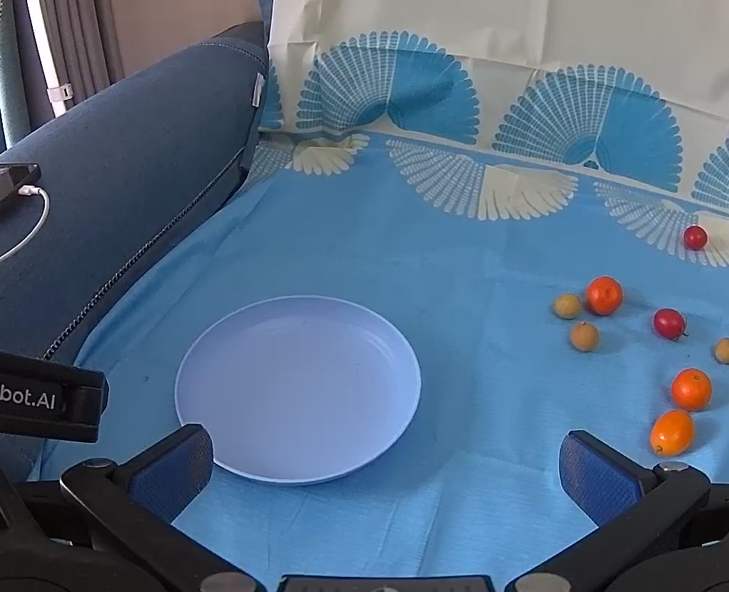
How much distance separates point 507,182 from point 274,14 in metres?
0.418

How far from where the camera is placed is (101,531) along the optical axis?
0.229 ft

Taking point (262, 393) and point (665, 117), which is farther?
point (665, 117)

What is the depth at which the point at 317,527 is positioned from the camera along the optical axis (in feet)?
1.122

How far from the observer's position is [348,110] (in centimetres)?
72.2

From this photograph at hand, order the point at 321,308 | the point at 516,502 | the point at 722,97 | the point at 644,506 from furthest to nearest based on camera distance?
the point at 722,97
the point at 321,308
the point at 516,502
the point at 644,506

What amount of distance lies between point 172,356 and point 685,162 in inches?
27.13

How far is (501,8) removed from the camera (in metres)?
0.616

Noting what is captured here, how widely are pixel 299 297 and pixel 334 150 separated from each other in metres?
0.318

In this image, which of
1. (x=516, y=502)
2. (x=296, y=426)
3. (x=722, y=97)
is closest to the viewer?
(x=516, y=502)

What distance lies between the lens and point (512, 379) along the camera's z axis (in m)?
0.443

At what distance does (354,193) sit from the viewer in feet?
2.160

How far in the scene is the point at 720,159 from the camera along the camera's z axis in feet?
2.013

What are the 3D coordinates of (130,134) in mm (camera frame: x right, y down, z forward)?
(-257, -176, 526)

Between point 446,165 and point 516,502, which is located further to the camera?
point 446,165

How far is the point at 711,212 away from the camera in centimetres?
62.5

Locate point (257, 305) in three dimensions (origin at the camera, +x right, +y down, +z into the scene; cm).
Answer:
(-9.7, 0.8, 47.8)

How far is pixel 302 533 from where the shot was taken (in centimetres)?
33.9

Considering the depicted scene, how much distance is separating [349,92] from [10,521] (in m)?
0.720

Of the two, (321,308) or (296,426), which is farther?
(321,308)

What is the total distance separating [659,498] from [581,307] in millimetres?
450

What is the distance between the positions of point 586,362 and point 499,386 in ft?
0.293

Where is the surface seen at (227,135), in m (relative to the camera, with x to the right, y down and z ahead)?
(-0.184, -0.214, 0.675)
